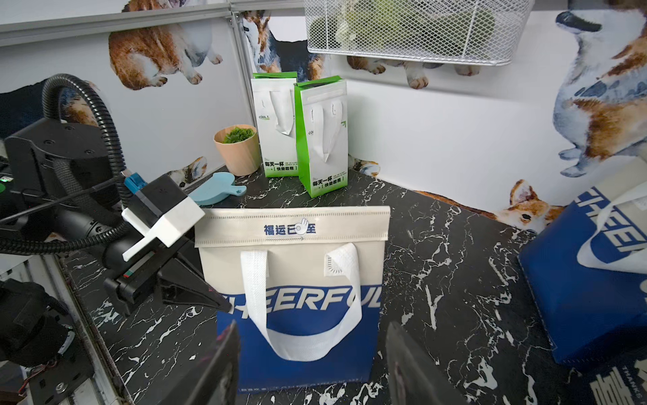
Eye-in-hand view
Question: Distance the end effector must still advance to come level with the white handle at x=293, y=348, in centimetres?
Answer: 10.6 cm

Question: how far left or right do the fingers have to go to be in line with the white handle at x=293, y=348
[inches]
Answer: left 1.0 in

